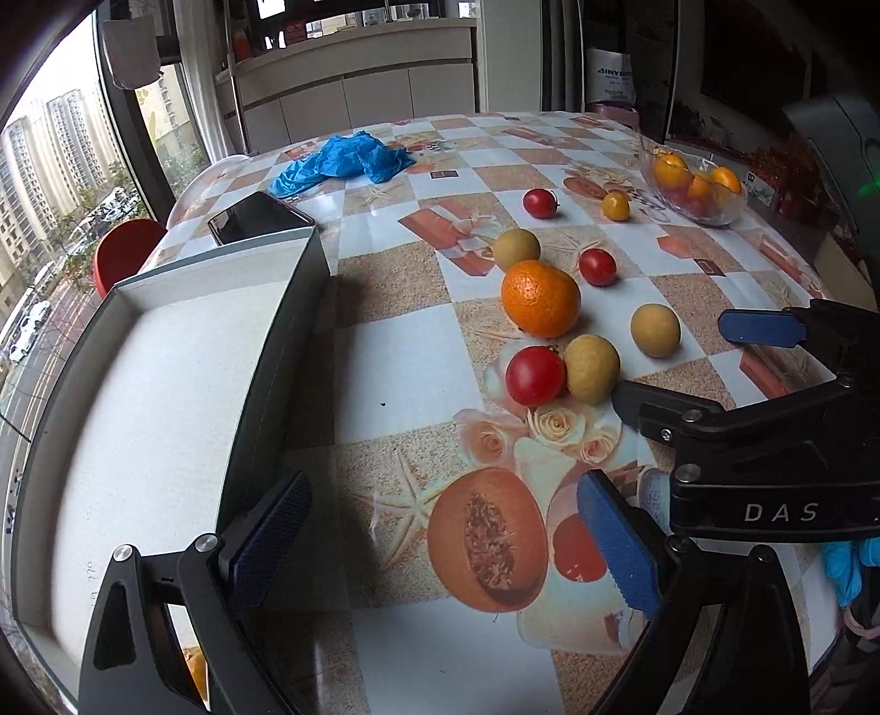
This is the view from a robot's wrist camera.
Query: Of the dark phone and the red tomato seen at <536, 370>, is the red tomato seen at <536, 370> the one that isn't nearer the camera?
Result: no
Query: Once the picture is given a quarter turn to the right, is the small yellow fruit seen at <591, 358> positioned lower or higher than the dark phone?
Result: lower
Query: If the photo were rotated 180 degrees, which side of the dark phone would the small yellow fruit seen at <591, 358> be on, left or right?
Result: left
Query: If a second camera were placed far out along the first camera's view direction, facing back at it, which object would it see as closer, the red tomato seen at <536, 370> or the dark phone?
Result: the dark phone
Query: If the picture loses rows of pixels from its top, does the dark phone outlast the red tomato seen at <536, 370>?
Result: no
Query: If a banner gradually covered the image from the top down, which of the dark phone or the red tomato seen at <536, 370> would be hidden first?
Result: the dark phone
